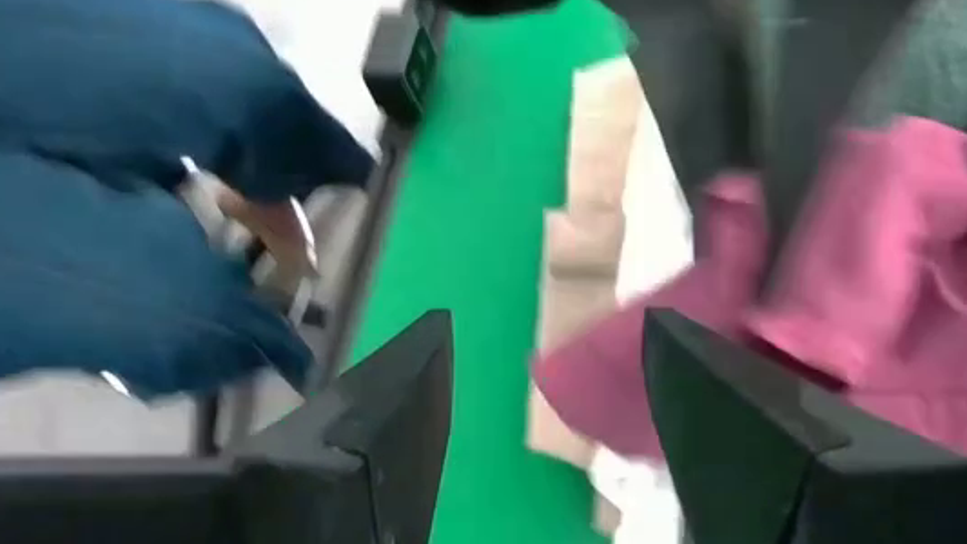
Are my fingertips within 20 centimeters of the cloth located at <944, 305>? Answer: yep
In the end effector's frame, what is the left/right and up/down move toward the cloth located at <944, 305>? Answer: 12.3 centimeters right, then 2.4 centimeters down
